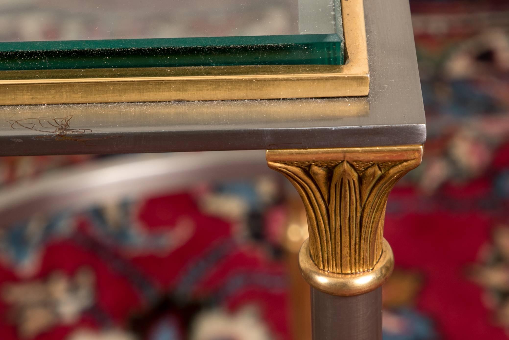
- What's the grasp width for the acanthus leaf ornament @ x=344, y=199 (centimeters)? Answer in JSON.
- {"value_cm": 3.8}
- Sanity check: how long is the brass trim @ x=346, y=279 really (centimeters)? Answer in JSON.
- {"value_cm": 2.9}
